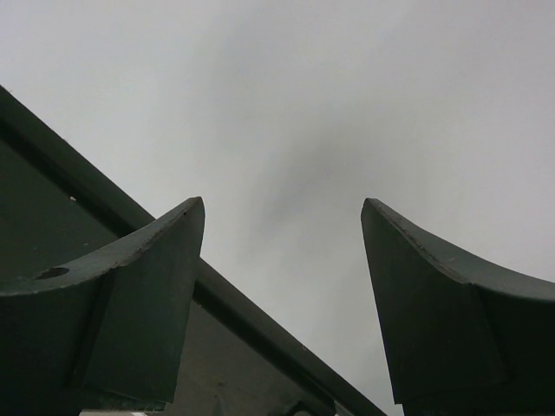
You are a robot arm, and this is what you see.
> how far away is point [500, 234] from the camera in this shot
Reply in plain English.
Approximately 295 mm.
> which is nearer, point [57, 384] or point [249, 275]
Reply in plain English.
The closer one is point [57, 384].
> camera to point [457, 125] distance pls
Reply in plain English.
289 mm from the camera.
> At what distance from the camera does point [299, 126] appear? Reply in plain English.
I'd estimate 294 mm.
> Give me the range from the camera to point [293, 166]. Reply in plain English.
About 297 mm from the camera.
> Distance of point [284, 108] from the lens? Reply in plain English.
Around 293 mm.
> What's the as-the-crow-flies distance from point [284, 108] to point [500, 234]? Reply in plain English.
They're about 219 mm apart.
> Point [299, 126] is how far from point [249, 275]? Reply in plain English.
About 139 mm, straight-line.
